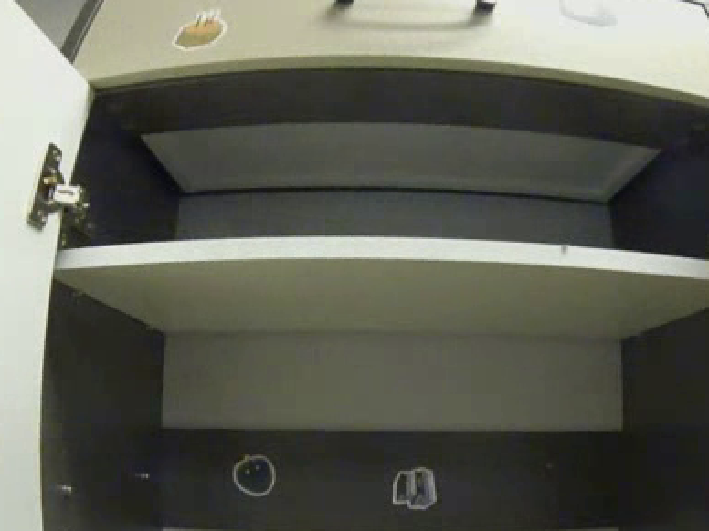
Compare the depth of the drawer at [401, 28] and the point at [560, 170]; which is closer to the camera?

The drawer at [401, 28].

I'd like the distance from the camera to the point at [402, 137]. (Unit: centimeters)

52.8 cm.

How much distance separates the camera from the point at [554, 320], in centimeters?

50.2 cm.

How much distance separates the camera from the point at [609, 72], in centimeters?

39.8 cm.

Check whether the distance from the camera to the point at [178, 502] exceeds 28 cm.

Yes.

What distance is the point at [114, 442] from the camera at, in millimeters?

444 mm.

